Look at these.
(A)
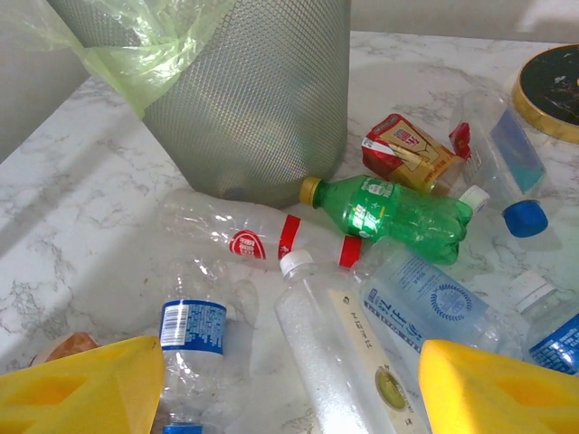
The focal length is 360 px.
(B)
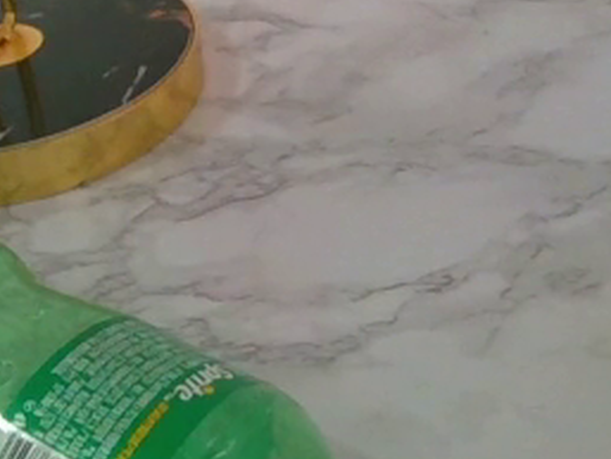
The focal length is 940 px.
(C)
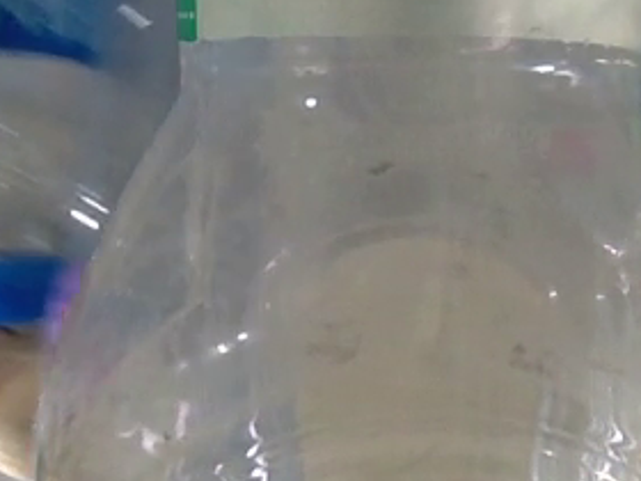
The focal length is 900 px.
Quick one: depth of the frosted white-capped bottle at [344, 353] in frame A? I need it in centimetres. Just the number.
25.2
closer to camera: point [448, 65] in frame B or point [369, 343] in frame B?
point [369, 343] in frame B
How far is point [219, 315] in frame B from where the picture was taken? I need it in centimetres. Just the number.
26.6
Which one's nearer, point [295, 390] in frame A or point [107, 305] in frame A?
point [295, 390] in frame A
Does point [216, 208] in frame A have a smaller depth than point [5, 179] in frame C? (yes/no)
No
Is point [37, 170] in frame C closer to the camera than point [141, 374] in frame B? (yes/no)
No
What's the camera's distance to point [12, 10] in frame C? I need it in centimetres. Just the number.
24.1
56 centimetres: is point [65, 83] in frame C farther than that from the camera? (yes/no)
No
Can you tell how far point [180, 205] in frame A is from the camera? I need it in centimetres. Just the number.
36.2
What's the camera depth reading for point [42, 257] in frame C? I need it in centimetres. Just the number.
25.9
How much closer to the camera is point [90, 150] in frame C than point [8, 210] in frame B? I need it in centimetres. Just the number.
4.5
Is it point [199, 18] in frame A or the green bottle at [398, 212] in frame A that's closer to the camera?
point [199, 18] in frame A
